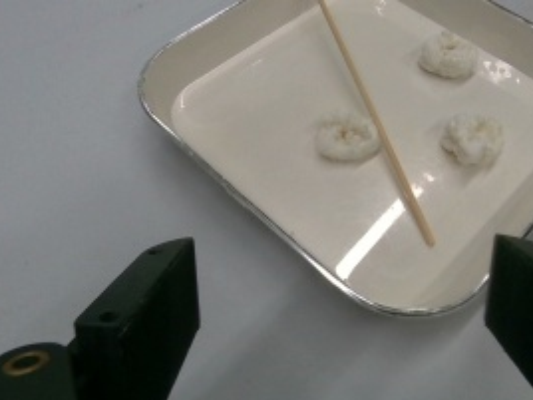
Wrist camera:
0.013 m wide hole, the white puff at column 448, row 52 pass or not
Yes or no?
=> No.
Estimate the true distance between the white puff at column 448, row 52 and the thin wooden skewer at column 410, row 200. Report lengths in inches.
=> Roughly 2.9 in.
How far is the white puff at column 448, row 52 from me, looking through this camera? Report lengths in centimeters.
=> Roughly 18.5 cm.
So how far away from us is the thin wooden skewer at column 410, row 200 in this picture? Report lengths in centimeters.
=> Roughly 16.0 cm.
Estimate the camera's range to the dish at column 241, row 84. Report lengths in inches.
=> Roughly 7.4 in.
